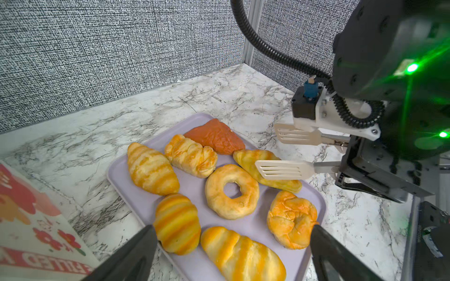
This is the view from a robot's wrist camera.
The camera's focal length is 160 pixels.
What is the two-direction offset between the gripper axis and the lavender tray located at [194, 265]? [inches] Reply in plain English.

The in-plane displacement from the gripper axis to the lavender tray located at [194, 265] amounts to 2.2 inches to the left and 6.8 inches down.

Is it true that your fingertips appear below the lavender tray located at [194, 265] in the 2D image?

No.

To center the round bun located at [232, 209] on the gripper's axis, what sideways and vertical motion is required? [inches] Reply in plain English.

The in-plane displacement from the gripper axis to the round bun located at [232, 209] amounts to 0.1 inches to the right and 5.0 inches down.

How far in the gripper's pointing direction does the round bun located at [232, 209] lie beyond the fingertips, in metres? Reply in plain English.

The fingertips would draw level with the round bun located at [232, 209] after a forward move of 0.132 metres.

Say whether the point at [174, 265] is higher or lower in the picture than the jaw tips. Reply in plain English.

The point at [174, 265] is lower in the picture.

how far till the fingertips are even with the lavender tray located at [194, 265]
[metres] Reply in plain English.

In the pointing direction, the distance still to close between the jaws and the lavender tray located at [194, 265] is 0.074 metres.

